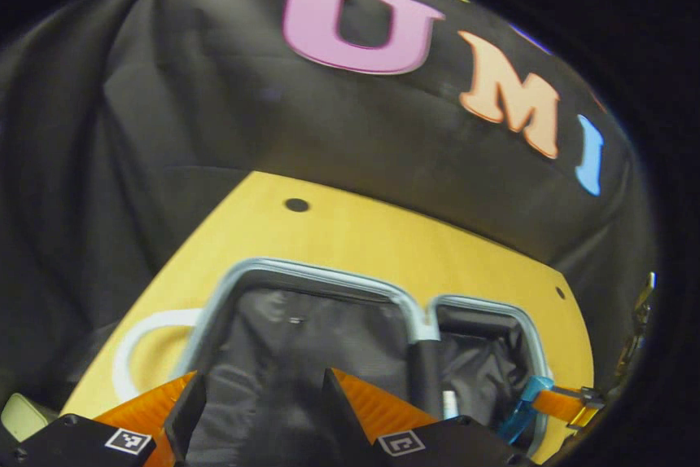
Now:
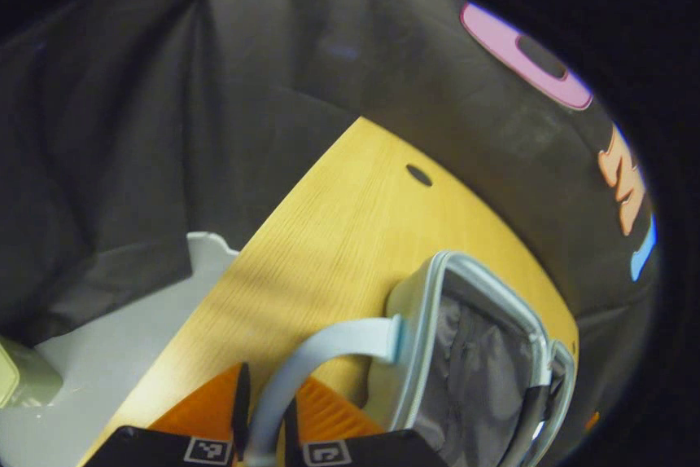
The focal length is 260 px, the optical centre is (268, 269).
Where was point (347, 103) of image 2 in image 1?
[240, 163]
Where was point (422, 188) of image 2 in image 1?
[298, 214]
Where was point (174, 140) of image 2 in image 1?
[127, 228]
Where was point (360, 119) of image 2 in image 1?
[252, 173]
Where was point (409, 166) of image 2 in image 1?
[287, 200]
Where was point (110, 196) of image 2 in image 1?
[93, 279]
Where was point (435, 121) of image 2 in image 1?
[303, 153]
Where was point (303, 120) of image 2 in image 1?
[212, 189]
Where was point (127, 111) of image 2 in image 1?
[85, 214]
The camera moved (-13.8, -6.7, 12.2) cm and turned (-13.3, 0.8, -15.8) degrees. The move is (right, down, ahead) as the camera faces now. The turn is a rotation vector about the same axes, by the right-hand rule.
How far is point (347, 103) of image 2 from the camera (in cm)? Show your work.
Same point in image 1: (240, 163)
Lens distortion: too large to triangulate
Depth ≈ 38.4 cm
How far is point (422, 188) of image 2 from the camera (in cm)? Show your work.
Same point in image 1: (298, 214)
Lens distortion: too large to triangulate
Depth ≈ 32.8 cm
